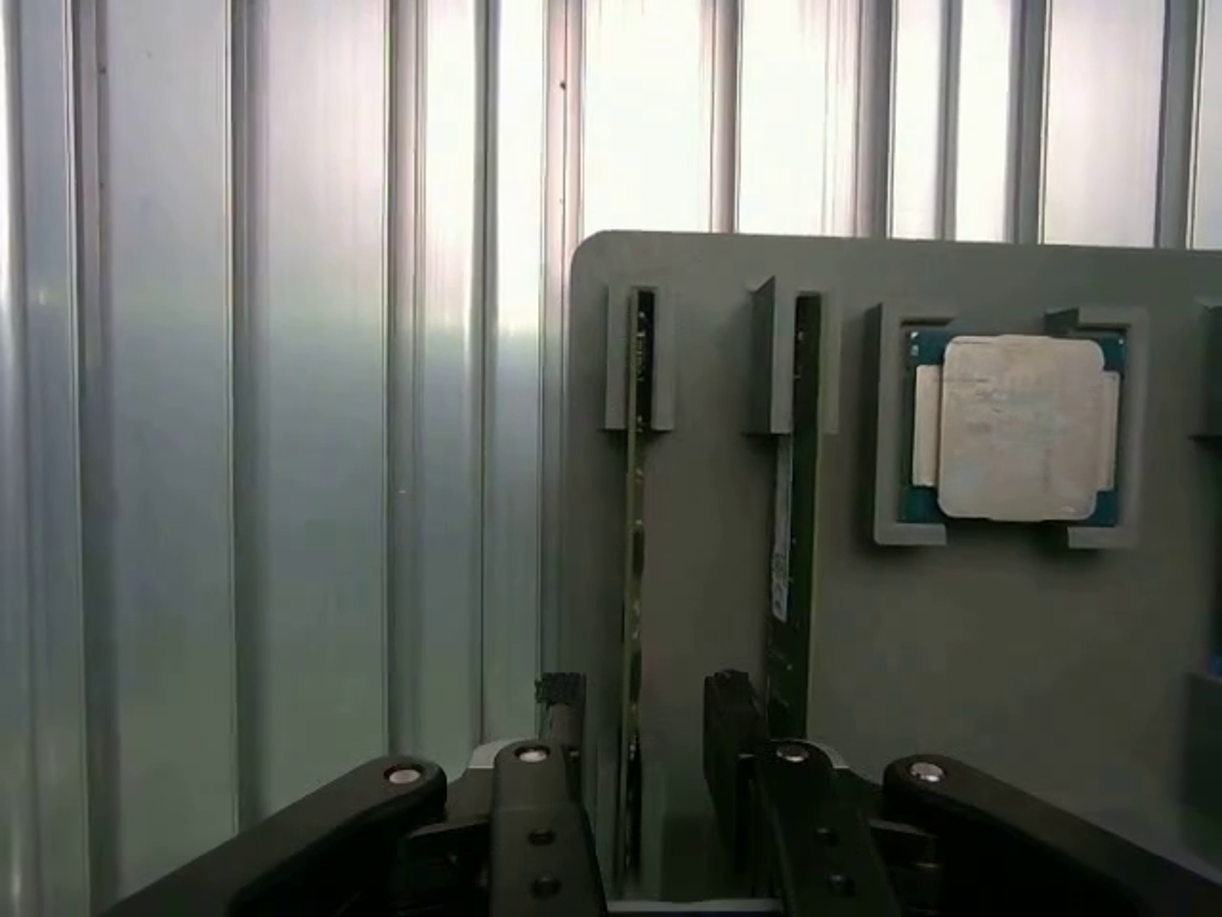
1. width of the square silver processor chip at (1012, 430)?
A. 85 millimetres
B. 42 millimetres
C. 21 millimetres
B
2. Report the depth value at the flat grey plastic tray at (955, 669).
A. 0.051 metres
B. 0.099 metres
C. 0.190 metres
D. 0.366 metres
C
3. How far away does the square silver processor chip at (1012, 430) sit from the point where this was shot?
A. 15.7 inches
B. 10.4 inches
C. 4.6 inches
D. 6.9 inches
D
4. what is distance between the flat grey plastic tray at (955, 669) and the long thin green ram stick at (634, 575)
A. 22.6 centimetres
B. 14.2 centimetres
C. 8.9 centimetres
C
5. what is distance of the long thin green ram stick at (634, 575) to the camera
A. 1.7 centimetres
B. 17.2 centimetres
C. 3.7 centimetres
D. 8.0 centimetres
B
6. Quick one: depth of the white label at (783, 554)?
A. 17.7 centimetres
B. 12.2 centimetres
A
